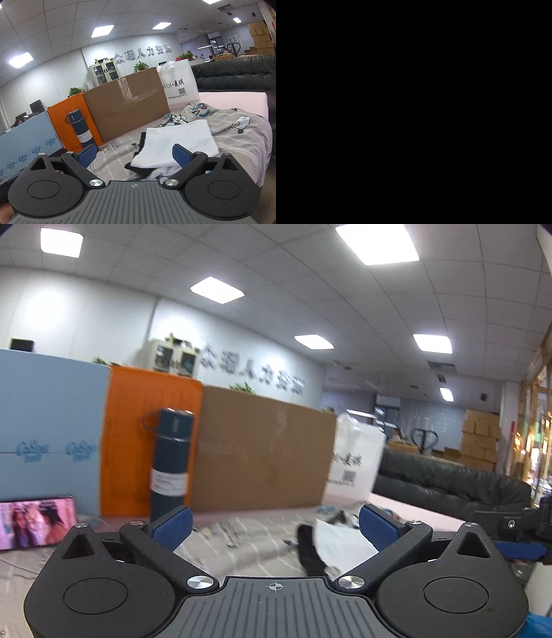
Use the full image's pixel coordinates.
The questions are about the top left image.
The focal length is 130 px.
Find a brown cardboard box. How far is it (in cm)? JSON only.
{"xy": [126, 101], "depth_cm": 65.4}
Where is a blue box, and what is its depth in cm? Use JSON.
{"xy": [26, 138], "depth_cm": 41.7}
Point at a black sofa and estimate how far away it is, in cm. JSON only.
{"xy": [232, 77], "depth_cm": 120.6}
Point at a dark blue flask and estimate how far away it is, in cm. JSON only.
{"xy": [80, 129], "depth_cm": 52.0}
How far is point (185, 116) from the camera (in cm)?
55.5
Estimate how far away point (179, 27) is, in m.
4.450
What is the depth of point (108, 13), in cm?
222.1
